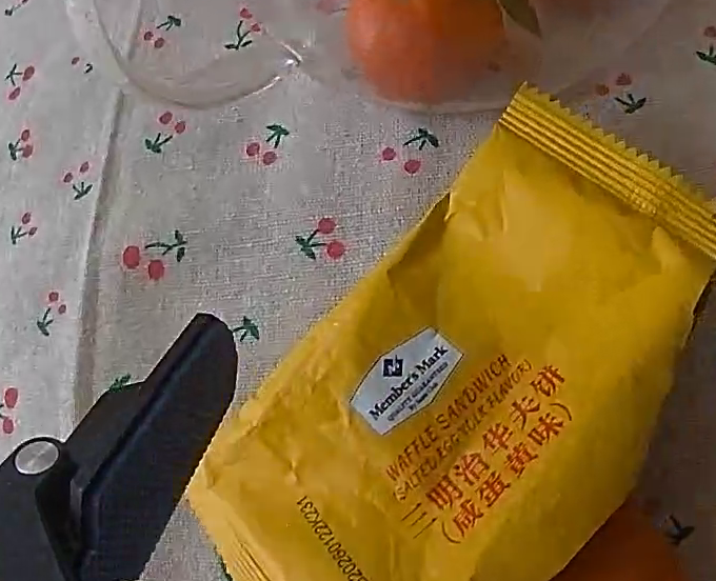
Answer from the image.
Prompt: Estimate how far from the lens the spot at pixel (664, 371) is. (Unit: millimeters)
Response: 109mm

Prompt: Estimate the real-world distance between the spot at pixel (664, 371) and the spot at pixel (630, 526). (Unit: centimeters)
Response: 3.1cm

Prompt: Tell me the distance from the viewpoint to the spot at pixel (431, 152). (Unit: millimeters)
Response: 161mm

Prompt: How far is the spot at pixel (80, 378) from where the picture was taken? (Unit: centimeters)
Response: 16.8cm

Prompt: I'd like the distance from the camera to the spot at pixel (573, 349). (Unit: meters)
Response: 0.120m

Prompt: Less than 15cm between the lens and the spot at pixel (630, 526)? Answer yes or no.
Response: Yes

